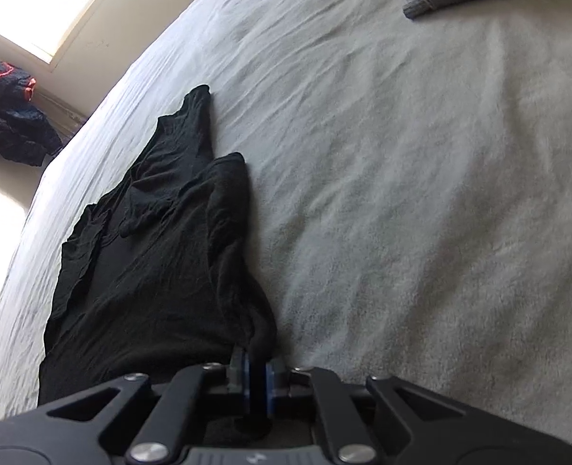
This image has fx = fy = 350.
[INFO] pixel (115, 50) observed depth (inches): 82.6
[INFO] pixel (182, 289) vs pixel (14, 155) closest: pixel (182, 289)
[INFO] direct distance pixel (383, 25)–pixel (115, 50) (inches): 100.1
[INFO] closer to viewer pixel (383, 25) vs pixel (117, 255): pixel (383, 25)
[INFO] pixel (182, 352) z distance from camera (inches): 6.8
